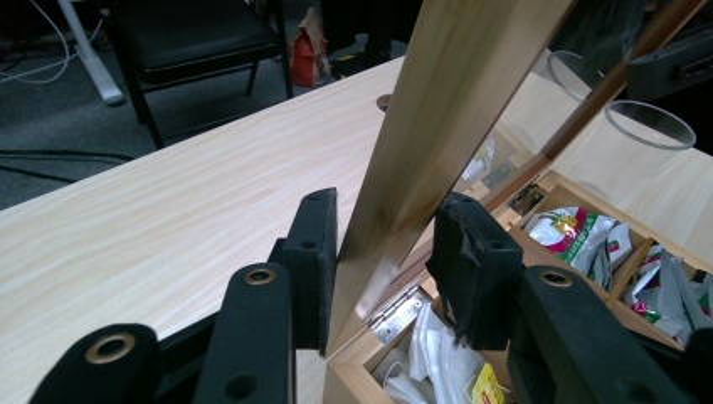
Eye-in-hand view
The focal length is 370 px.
Of the spot at pixel <570, 170> and the spot at pixel <338, 362>, the one nearer the lens is the spot at pixel <338, 362>.
From where the picture was taken, the hinge at pixel <396, 315> is about 19 cm away.
Between the spot at pixel <259, 278> and the spot at pixel <184, 191>, the nearer to the camera turns out to be the spot at pixel <259, 278>.
From the viewpoint of this photo, the spot at pixel <153, 106> is 139 cm away.
The vector from the hinge at pixel <396, 315> to the spot at pixel <570, 170> has a length of 31 cm.
Straight-line distance, the spot at pixel <259, 278> to the spot at pixel <153, 106>: 157 cm.
